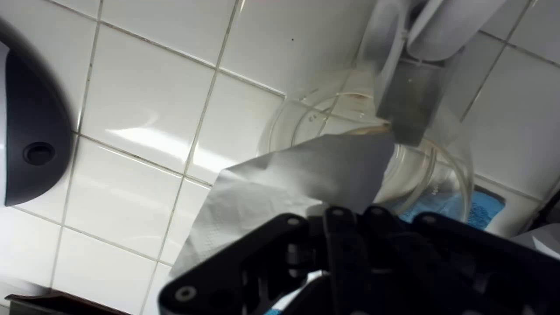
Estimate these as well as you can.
Query: Which one is farther, camera-wise: the tissue seen at <289, 184> or the surface at <158, 71>?
Result: The surface at <158, 71> is more distant.
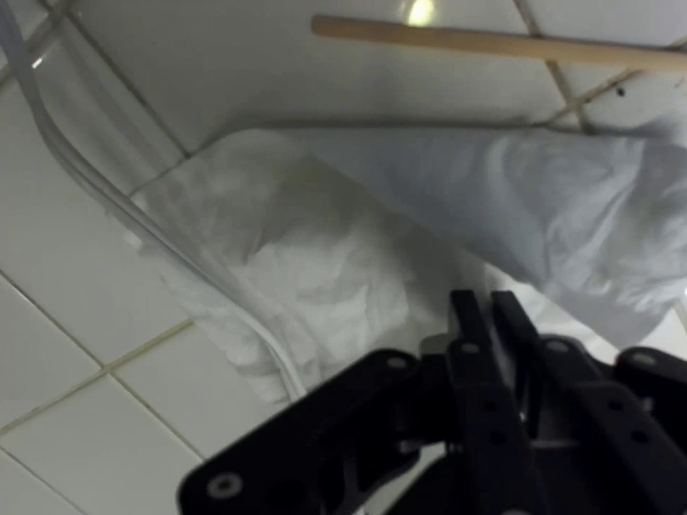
Query: Which one is farther, camera-wise: the tissue seen at <328, 265> or the thin wooden stick seen at <572, 54>?
Result: The tissue is more distant.
